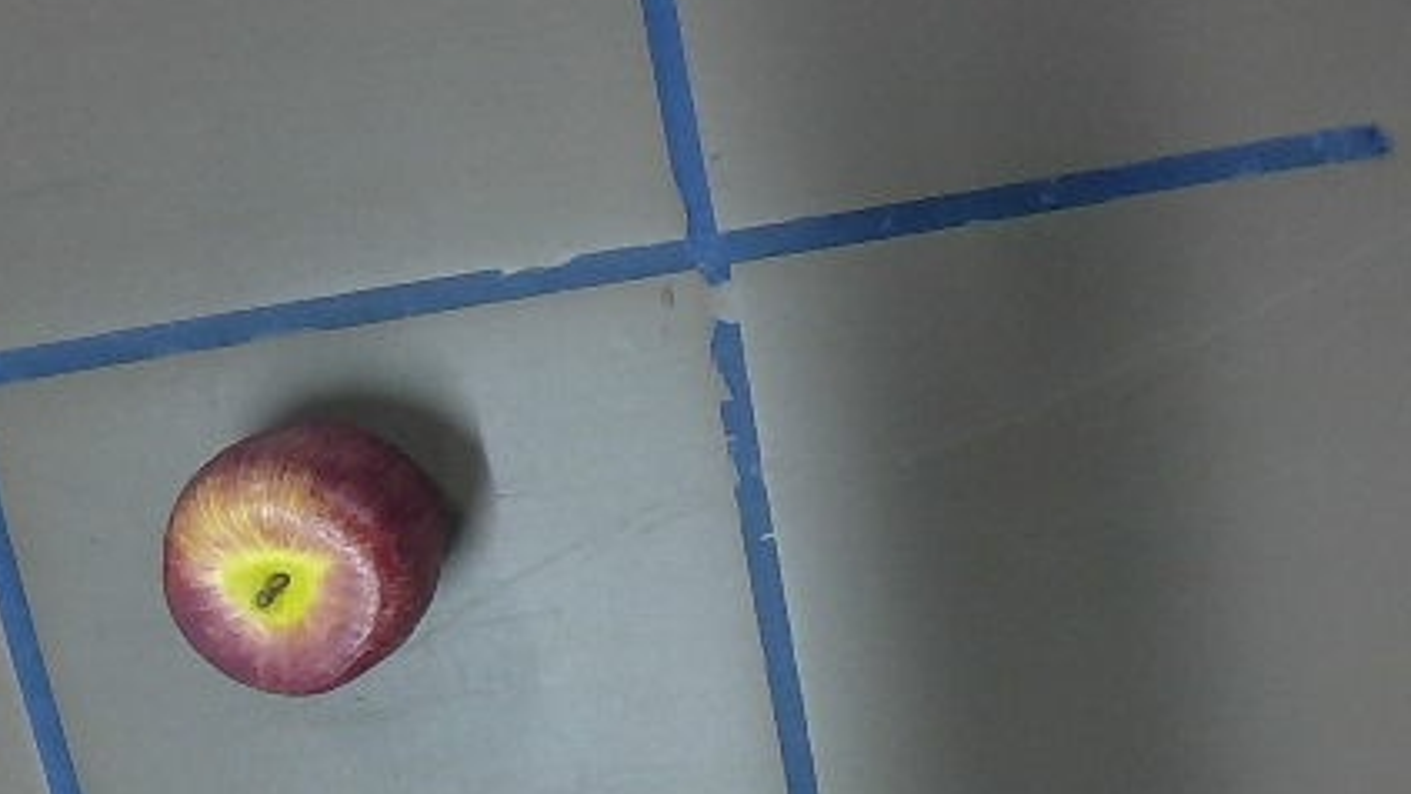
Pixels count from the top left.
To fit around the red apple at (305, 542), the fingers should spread 0.08 m.
